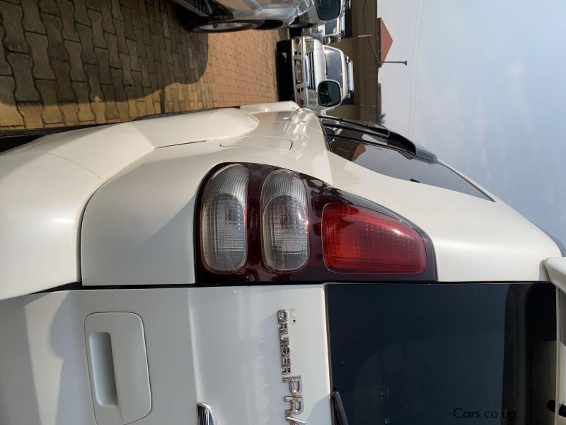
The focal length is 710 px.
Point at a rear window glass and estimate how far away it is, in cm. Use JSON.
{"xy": [399, 164], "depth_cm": 201.5}
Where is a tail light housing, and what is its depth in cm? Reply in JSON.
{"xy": [301, 231], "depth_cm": 149.0}
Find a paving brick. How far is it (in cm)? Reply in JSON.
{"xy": [23, 77], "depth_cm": 249.2}
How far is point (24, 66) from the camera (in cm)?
249.4
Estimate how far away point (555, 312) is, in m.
1.61
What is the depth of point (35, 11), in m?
2.55
